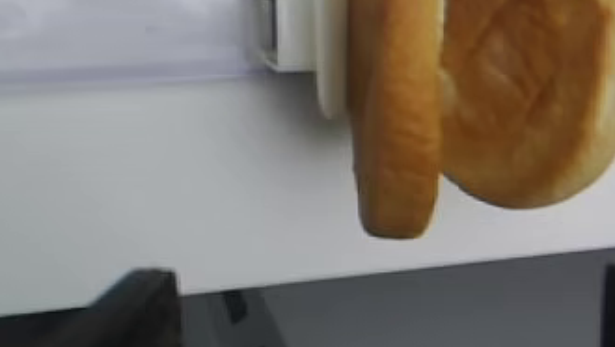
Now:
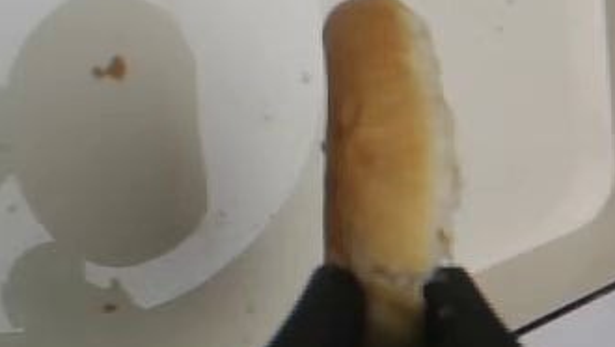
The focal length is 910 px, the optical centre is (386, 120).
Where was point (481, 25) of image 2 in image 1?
out of view
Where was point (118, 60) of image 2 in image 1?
out of view
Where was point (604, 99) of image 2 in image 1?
out of view
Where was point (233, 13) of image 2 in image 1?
out of view
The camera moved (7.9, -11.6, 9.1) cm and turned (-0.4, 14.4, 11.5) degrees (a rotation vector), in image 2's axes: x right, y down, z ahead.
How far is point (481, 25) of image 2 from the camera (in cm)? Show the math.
Same point in image 1: out of view, so can't triangulate
Estimated depth ≈ 26.6 cm
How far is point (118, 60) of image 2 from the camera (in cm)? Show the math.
Same point in image 1: out of view, so can't triangulate
Estimated depth ≈ 21.1 cm
